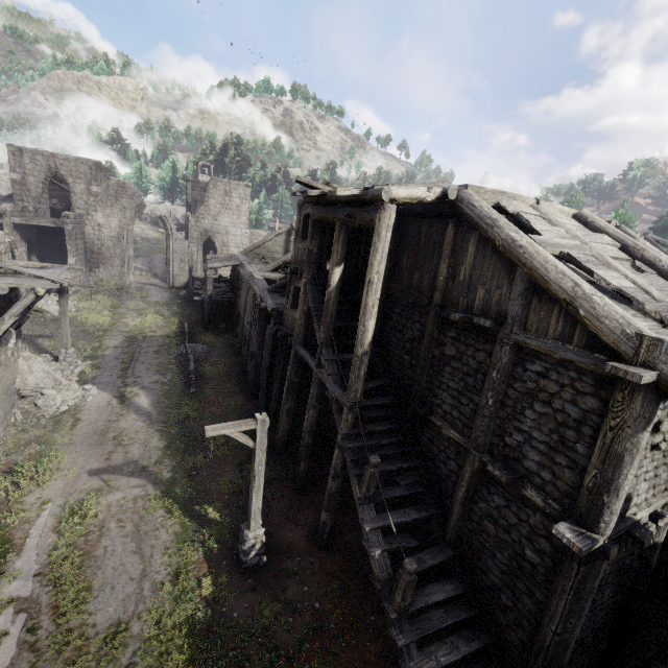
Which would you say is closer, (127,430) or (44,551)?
(44,551)

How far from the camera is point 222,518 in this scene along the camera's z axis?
1108cm

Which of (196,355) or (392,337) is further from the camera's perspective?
(196,355)

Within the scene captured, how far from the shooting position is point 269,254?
30.4 meters

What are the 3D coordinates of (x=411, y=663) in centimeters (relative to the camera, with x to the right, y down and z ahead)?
(159, 673, 682)

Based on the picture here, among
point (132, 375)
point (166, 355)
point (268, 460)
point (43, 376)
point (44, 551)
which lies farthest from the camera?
point (166, 355)

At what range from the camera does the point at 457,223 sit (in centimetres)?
870

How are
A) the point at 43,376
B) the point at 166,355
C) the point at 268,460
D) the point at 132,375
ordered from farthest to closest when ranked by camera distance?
the point at 166,355 → the point at 132,375 → the point at 43,376 → the point at 268,460

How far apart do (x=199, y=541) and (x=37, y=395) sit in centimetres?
1122

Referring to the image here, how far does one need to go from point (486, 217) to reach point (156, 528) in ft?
42.0

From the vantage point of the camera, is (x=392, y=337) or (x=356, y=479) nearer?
(x=356, y=479)

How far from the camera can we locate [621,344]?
17.6ft

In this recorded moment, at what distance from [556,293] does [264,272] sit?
57.7 feet

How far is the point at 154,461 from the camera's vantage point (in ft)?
42.0

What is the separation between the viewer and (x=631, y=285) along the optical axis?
7273 millimetres

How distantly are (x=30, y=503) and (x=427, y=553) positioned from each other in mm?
12083

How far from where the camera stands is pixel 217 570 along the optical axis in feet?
31.2

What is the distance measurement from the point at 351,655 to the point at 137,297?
29.8m

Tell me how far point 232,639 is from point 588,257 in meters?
12.5

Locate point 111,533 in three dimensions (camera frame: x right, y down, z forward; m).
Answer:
(-6.64, 5.96, 9.95)

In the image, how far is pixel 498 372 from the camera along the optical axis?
7363 mm

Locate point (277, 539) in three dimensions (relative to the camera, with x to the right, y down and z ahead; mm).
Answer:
(-1823, 6572, 10703)

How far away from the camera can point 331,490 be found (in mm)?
9938
